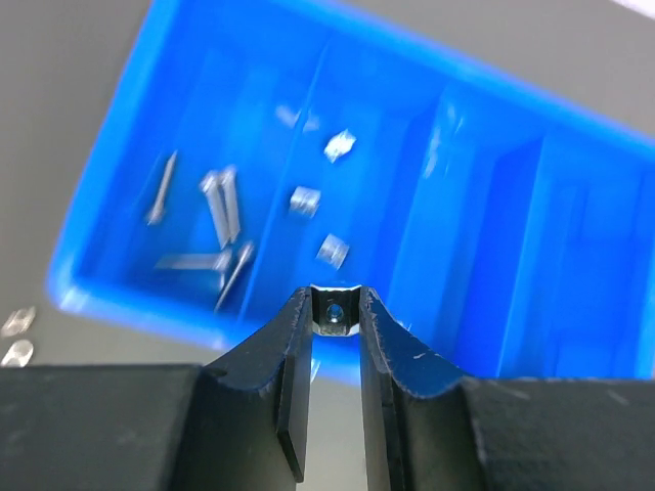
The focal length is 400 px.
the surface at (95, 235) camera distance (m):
0.20
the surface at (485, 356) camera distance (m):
0.27
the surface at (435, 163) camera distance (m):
0.32
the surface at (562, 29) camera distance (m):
0.37
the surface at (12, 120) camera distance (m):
0.26
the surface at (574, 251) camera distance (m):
0.33
